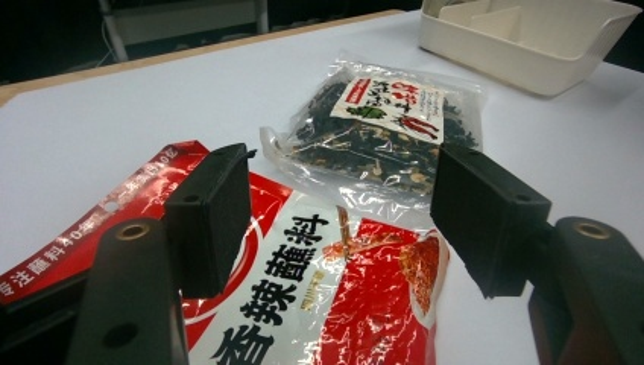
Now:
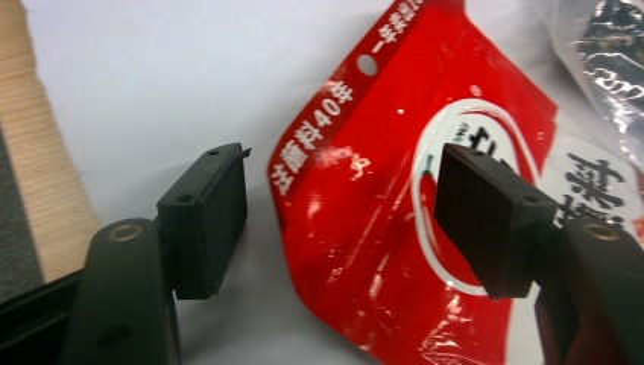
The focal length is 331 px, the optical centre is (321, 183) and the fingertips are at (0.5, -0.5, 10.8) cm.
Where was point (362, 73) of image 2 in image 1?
[105, 212]
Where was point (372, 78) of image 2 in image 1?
[113, 212]
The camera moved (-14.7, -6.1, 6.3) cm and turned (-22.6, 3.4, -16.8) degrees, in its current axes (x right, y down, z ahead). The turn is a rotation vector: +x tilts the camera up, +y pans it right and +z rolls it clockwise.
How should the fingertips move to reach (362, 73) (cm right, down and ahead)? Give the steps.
In image 1: (105, 212)
Lens distortion: small
Without the rotation = (105, 212) rotated by (22.6, -3.4, 16.8) degrees = (77, 0)
Parallax in x = 77 − 362 = -285 px
Pixels from centre = 77 − 321 = -244 px
Depth = (focal length × move right − pixels from centre × move ahead) ÷ parallax = (331 × (-14.7) − (-244) × 6.3) ÷ (-285) = (-4865.7 − (-1537.2)) ÷ (-285) = -3328.5 ÷ (-285) = 11.7 cm
Right of the camera = (x − centre x) × depth ÷ focal length = (362 − 321) × 11.7 ÷ 331 = 1.4 cm
Down from the camera = (y − centre y) × depth ÷ focal length = (73 − 183) × 11.7 ÷ 331 = -3.9 cm
From the fingertips = (right, down, depth) − fingertips = (1.4, -3.9, 11.7) − (0.5, -0.5, 10.8) = (0.9, -3.4, 0.9) cm
Between the fingers? no
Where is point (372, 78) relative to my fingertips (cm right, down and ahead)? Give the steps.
In image 1: (113, 212)
Lens distortion: small
Without the rotation = (113, 212) rotated by (22.6, -3.4, 16.8) degrees = (86, 3)
Parallax in x = 86 − 372 = -286 px
Pixels from centre = 86 − 321 = -235 px
Depth = (focal length × move right − pixels from centre × move ahead) ÷ parallax = (331 × (-14.7) − (-235) × 6.3) ÷ (-286) = (-4865.7 − (-1480.5)) ÷ (-286) = -3385.2 ÷ (-286) = 11.8 cm
Right of the camera = (x − centre x) × depth ÷ focal length = (372 − 321) × 11.8 ÷ 331 = 1.8 cm
Down from the camera = (y − centre y) × depth ÷ focal length = (78 − 183) × 11.8 ÷ 331 = -3.7 cm
From the fingertips = (right, down, depth) − fingertips = (1.8, -3.7, 11.8) − (0.5, -0.5, 10.8) = (1.3, -3.2, 1.0) cm
Between the fingers? no
